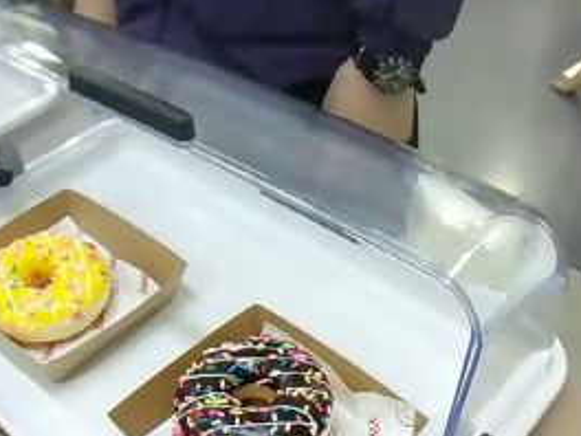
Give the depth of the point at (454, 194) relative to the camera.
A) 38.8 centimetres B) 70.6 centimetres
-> A)
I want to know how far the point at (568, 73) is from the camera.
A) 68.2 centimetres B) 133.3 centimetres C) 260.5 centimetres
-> C)
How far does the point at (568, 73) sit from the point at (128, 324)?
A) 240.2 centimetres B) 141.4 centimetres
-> A)
